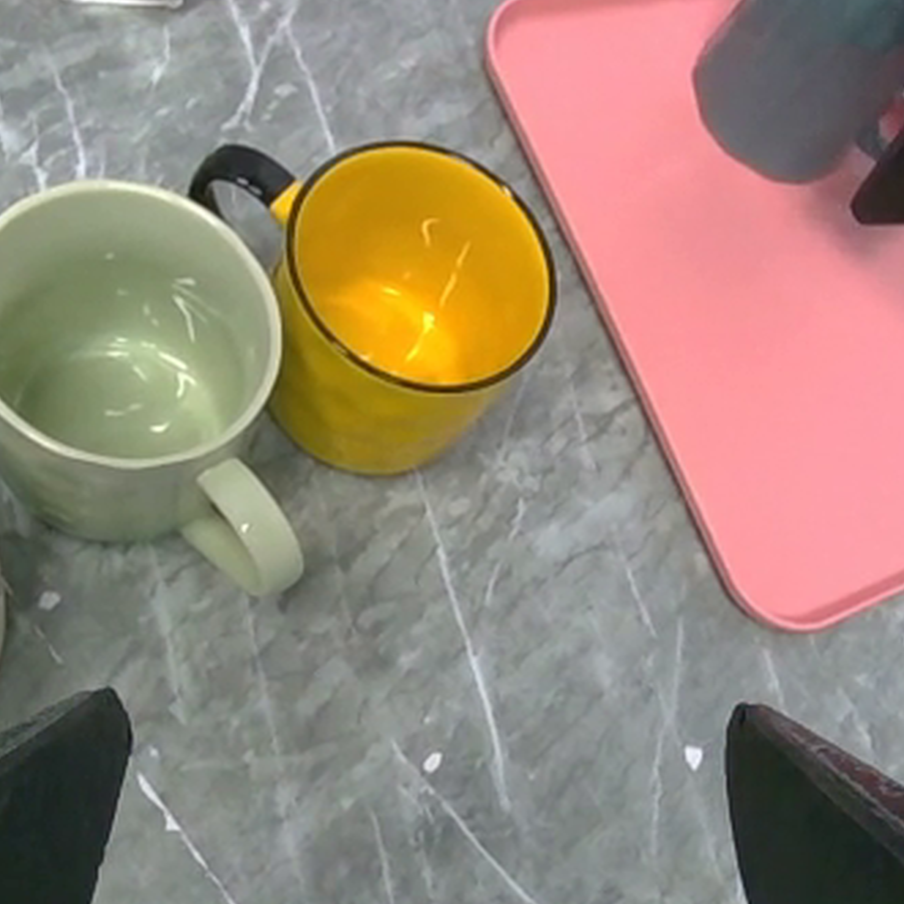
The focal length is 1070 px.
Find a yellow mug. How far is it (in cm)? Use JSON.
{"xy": [416, 282], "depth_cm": 40.0}
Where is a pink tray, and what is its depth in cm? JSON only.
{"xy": [853, 400], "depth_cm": 48.8}
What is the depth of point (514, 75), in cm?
47.0
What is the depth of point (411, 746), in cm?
38.3
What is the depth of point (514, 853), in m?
0.387
